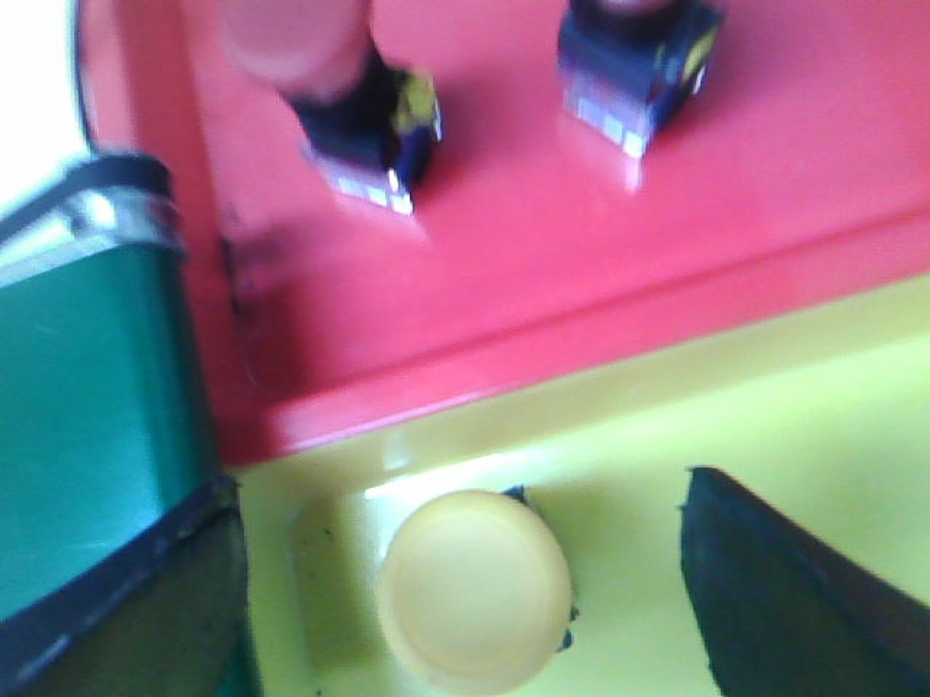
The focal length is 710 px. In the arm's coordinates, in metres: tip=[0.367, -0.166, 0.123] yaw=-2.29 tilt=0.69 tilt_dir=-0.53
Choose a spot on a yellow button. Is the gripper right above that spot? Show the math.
Yellow button: at (472, 580)
Spot straight below the gripper: (499, 533)
Offset right in the picture ≈ -0.006 m
Offset up in the picture ≈ -0.008 m
Picture right, in the arm's axes = (cos(yaw), sin(yaw)) = (cos(-2.29), sin(-2.29)) = (-0.659, -0.752)
Picture up, in the arm's axes = (-sin(yaw), cos(yaw)) = (0.752, -0.659)
Move = offset right × picture right + offset up × picture up = -0.006 × (-0.659, -0.752) + (-0.008) × (0.752, -0.659) = (-0.002, 0.010) m
Target = tip + move = (0.367, -0.166) + (-0.002, 0.010) = (0.365, -0.156) m
Distance to move = √((-0.002)² + 0.010²) = 0.010 m
Lined up (within 0.02 m)? 0.010 < 0.02, so yes
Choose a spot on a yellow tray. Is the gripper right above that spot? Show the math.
Yellow tray: at (805, 402)
Spot straight below the gripper: (499, 533)
Offset right in the picture ≈ 0.081 m
Offset up in the picture ≈ 0.038 m
Picture right, in the arm's axes = (cos(yaw), sin(yaw)) = (cos(-2.29), sin(-2.29)) = (-0.659, -0.752)
Picture up, in the arm's axes = (-sin(yaw), cos(yaw)) = (0.752, -0.659)
Move = offset right × picture right + offset up × picture up = 0.081 × (-0.659, -0.752) + 0.038 × (0.752, -0.659) = (-0.025, -0.086) m
Target = tip + move = (0.367, -0.166) + (-0.025, -0.086) = (0.342, -0.252) m
Distance to move = √((-0.025)² + (-0.086)²) = 0.090 m
Lined up (within 0.02 m)? 0.090 ≥ 0.02, so no
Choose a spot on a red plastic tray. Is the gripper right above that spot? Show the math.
Red plastic tray: at (350, 318)
Spot straight below the gripper: (499, 533)
Offset right in the picture ≈ -0.056 m
Offset up in the picture ≈ 0.072 m
Picture right, in the arm's axes = (cos(yaw), sin(yaw)) = (cos(-2.29), sin(-2.29)) = (-0.659, -0.752)
Picture up, in the arm's axes = (-sin(yaw), cos(yaw)) = (0.752, -0.659)
Move = offset right × picture right + offset up × picture up = -0.056 × (-0.659, -0.752) + 0.072 × (0.752, -0.659) = (0.091, -0.005) m
Target = tip + move = (0.367, -0.166) + (0.091, -0.005) = (0.458, -0.171) m
Distance to move = √(0.091² + (-0.005)²) = 0.091 m
Lined up (within 0.02 m)? 0.091 ≥ 0.02, so no
